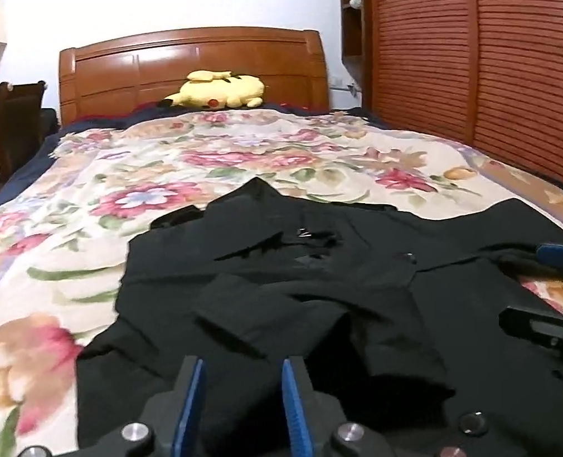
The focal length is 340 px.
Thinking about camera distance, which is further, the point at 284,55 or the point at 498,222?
the point at 284,55

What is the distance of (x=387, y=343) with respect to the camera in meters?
0.20

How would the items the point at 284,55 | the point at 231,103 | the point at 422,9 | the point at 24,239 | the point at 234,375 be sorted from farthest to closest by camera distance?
the point at 284,55, the point at 231,103, the point at 422,9, the point at 24,239, the point at 234,375

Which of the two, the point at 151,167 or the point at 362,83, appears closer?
the point at 151,167

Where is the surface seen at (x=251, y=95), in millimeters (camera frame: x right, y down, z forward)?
(-132, -655, 1585)

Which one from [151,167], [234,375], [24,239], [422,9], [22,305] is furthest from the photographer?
[422,9]

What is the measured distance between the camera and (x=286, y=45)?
1.80 m

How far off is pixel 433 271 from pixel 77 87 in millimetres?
1856

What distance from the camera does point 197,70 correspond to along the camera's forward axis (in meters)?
1.67

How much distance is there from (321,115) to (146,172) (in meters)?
1.19

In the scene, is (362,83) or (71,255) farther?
(362,83)

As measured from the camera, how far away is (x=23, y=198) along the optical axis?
68.3 cm

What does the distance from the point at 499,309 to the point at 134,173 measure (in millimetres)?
794

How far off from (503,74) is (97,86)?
1.81 meters

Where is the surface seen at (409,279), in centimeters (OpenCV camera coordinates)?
(14.4, 5.3, 36.3)

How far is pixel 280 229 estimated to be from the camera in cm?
41.9

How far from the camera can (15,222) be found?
21.33 inches

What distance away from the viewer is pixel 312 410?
0.272 feet

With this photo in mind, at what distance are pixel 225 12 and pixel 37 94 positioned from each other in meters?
1.12

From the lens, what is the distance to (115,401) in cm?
18.9

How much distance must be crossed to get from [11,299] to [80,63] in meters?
1.70

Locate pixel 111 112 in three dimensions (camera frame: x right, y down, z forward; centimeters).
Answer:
(-86.2, -64.0, 156.3)

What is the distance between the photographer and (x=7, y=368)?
216mm
